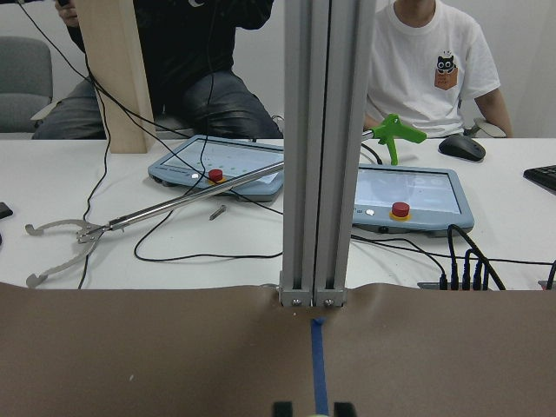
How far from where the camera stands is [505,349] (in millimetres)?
371

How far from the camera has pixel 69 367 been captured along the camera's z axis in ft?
1.156

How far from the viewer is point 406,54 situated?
143.9 cm

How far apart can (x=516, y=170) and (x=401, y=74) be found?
2.215 ft

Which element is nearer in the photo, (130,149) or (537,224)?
(537,224)

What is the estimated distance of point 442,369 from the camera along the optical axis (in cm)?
35.2

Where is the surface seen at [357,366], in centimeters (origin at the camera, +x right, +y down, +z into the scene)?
(7.0, 14.1, 35.5)

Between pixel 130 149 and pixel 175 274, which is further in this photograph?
pixel 130 149

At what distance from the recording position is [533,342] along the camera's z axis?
1.239ft

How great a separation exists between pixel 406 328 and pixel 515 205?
54.1 cm

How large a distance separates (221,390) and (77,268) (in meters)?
0.403

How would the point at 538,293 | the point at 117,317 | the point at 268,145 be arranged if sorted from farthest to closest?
the point at 268,145 → the point at 538,293 → the point at 117,317

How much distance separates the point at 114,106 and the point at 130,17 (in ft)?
0.658

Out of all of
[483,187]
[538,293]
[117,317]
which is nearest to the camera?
[117,317]

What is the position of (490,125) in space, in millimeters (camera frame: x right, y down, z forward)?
(805, -310, 1519)

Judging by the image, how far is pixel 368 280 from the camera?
23.98 inches

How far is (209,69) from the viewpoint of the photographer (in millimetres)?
1245

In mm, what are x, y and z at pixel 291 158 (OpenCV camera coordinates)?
(11, -39, 325)

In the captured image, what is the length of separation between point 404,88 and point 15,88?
177.4 cm

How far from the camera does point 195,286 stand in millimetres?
598

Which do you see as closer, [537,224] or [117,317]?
[117,317]

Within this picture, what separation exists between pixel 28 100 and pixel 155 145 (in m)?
1.243

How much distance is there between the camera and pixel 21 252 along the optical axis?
2.184 feet
